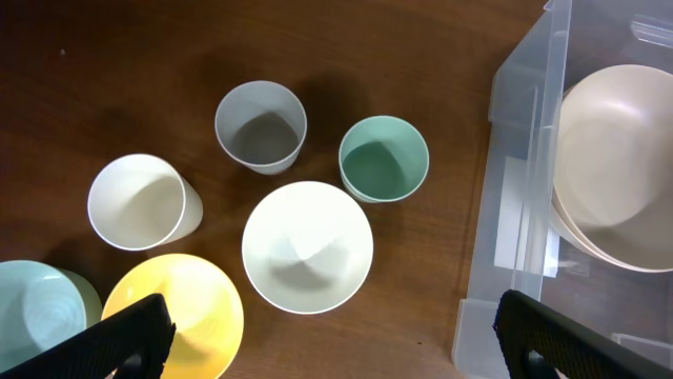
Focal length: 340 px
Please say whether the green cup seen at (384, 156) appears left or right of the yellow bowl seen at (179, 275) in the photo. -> Right.
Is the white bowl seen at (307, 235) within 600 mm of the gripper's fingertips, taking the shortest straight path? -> Yes.
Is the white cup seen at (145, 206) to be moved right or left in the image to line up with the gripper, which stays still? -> Right.
